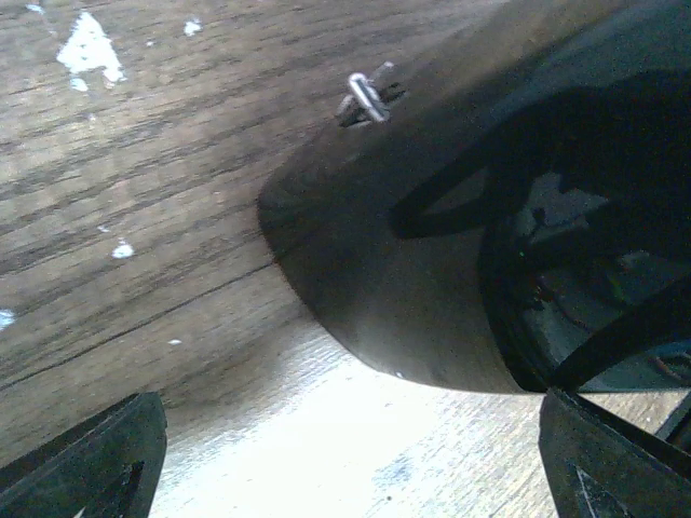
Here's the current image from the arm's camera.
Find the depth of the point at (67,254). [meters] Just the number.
0.115
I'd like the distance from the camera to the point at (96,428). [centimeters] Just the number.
7.2
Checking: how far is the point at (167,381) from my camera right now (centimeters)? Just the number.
12.5
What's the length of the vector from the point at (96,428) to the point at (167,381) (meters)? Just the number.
0.054
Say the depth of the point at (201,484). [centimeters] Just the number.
12.7
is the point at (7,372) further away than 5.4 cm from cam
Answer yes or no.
Yes.
